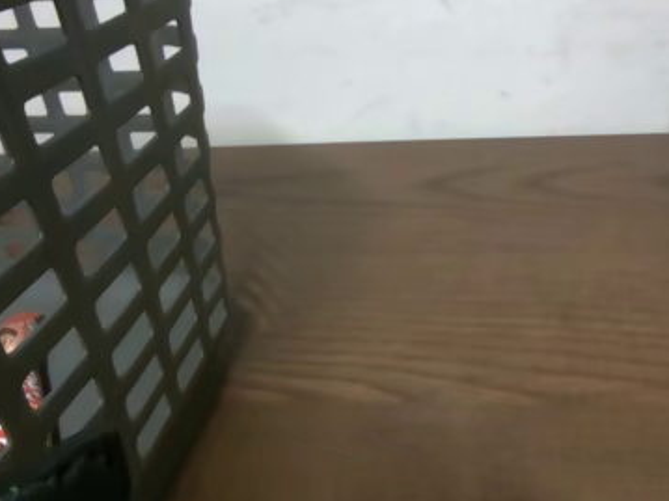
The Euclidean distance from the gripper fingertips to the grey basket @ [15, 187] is 13.3 centimeters.
